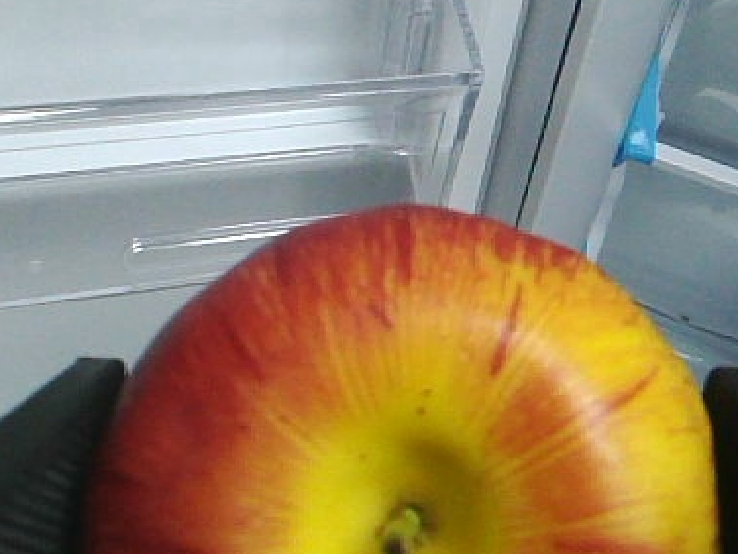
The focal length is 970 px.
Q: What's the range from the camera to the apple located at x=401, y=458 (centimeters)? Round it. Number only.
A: 10
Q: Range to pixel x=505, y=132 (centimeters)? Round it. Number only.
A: 45
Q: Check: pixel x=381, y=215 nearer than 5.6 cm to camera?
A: No.
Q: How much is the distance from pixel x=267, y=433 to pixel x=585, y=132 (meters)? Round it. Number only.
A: 0.35
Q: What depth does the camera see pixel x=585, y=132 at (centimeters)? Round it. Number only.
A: 43
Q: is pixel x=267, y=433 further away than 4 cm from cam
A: Yes.
